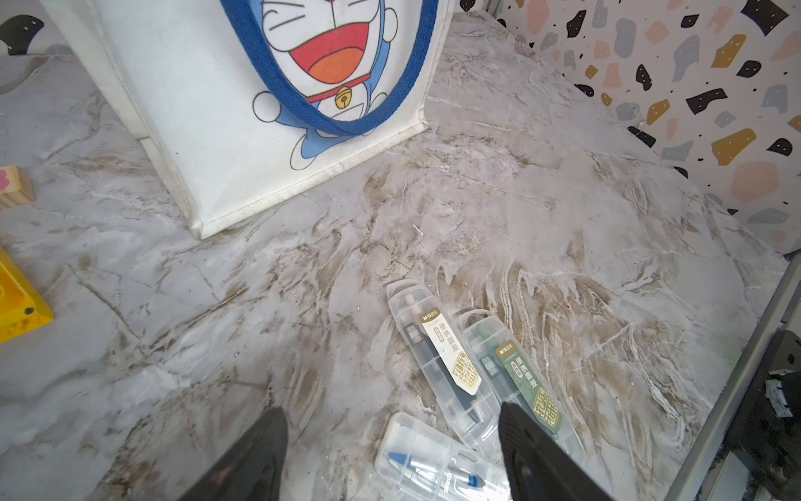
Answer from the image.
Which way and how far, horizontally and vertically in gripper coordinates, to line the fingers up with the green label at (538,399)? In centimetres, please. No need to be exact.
Right by 12 centimeters and down by 11 centimeters.
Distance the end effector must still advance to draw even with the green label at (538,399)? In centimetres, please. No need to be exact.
10 centimeters.
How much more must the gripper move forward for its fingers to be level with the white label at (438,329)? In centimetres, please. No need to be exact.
13 centimeters.
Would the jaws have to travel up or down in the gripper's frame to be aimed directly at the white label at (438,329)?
Down.
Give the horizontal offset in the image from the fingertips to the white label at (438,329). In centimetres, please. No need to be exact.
Right by 4 centimeters.
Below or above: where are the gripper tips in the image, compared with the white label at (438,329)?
Below.
